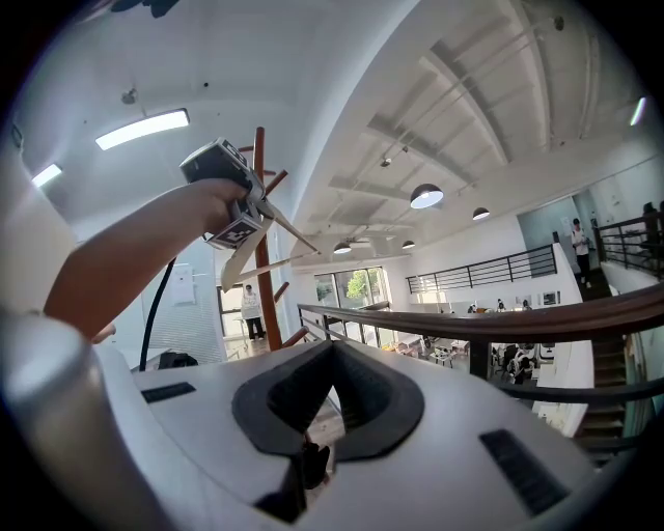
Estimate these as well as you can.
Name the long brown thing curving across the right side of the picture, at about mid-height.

A handrail

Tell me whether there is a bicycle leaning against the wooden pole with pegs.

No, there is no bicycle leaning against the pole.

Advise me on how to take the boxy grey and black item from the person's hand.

Grip its sides gently once the person lets go

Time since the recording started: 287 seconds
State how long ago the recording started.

287 seconds

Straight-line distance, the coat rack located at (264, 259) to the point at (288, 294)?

Roughly 6.3 feet.

